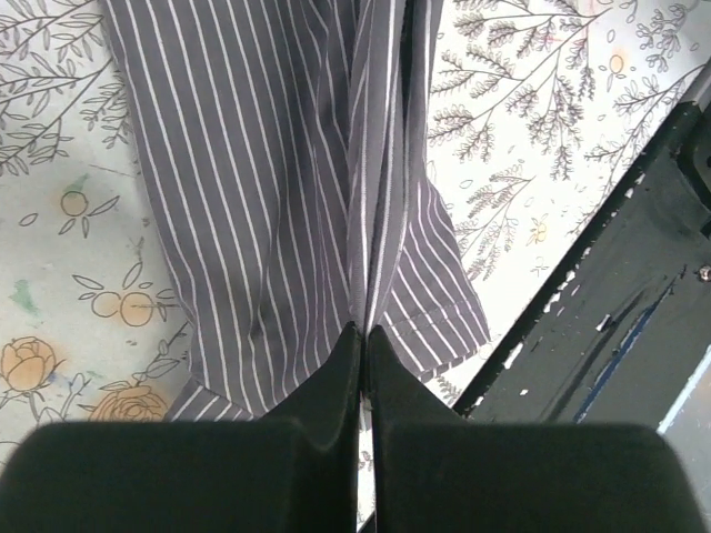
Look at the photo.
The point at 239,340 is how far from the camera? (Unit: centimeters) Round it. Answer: 18
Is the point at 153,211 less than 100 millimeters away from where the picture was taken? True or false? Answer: false
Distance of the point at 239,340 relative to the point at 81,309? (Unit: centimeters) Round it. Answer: 6
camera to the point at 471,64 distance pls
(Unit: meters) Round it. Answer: 0.21
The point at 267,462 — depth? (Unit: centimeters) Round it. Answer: 3
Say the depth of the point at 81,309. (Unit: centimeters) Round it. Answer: 17
